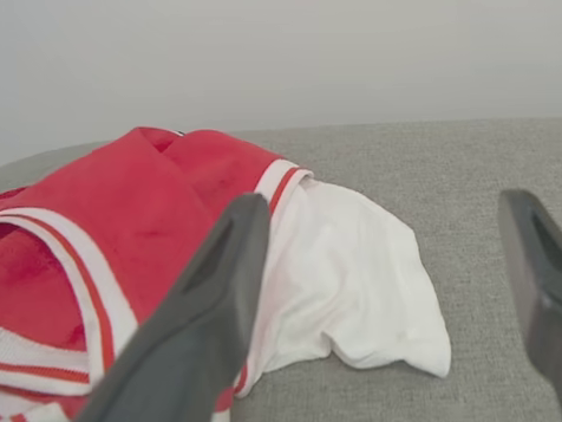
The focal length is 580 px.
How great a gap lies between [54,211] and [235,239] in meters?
0.19

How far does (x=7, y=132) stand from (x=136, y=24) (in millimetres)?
199

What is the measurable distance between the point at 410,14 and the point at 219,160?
1.099ft

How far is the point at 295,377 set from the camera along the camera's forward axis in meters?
0.27

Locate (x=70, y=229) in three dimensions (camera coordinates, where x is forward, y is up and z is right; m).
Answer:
(0.251, -0.006, -0.081)

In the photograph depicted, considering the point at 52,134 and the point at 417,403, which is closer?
the point at 417,403

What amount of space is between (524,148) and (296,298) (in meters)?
0.20

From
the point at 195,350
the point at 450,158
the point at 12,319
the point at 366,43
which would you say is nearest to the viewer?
the point at 195,350

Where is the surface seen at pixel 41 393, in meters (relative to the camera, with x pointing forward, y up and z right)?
(0.212, -0.057, -0.075)

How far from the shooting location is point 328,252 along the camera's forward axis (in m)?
0.28

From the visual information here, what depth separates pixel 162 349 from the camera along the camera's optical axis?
0.252 feet

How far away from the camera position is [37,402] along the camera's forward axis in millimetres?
214

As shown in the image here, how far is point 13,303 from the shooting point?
0.23m

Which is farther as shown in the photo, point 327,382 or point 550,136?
point 550,136

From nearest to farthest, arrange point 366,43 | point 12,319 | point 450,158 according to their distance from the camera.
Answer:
1. point 12,319
2. point 450,158
3. point 366,43

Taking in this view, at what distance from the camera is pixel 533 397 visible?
23.3 cm

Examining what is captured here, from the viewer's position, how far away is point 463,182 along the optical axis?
34.9cm

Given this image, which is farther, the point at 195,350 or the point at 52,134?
the point at 52,134

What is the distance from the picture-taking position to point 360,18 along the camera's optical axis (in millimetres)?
551

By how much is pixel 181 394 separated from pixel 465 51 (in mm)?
557

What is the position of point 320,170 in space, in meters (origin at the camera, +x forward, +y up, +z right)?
(0.388, 0.026, 0.026)

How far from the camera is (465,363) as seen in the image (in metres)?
0.25

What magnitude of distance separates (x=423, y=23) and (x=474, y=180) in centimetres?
26.1
